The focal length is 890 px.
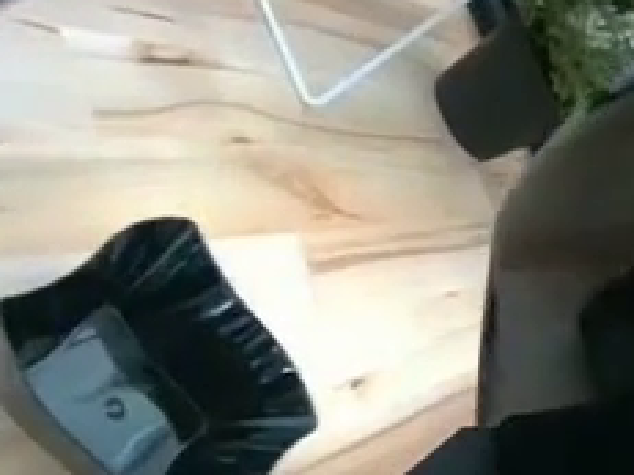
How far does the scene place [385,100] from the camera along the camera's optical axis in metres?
0.549

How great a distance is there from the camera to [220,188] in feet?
1.313

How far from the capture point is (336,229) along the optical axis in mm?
452

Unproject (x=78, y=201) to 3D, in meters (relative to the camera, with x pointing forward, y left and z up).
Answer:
(0.341, 0.080, 0.011)

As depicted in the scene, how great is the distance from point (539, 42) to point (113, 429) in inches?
14.00

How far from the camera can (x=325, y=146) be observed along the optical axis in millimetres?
476

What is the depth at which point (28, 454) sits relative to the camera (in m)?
0.280

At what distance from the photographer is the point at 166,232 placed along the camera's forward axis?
1.025 ft

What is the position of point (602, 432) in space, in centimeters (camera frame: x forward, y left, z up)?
(10.0, -3.4, -2.3)

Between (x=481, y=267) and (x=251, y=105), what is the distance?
186 millimetres

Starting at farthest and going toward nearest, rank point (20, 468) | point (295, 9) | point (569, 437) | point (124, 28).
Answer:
1. point (295, 9)
2. point (124, 28)
3. point (20, 468)
4. point (569, 437)

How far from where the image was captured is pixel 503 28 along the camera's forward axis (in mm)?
565

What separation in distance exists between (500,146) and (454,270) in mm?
120

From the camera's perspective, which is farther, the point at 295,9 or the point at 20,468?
the point at 295,9

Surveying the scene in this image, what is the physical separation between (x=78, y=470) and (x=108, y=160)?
0.414ft

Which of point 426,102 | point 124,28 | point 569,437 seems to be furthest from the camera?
point 426,102

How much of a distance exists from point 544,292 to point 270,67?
378mm

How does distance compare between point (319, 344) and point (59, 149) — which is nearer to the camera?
point (59, 149)

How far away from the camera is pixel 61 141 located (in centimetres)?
34.9

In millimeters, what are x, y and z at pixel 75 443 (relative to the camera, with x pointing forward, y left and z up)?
(267, 66, -58)

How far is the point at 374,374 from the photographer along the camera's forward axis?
421mm

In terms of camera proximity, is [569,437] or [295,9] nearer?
[569,437]

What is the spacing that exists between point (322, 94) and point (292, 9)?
5.3 cm
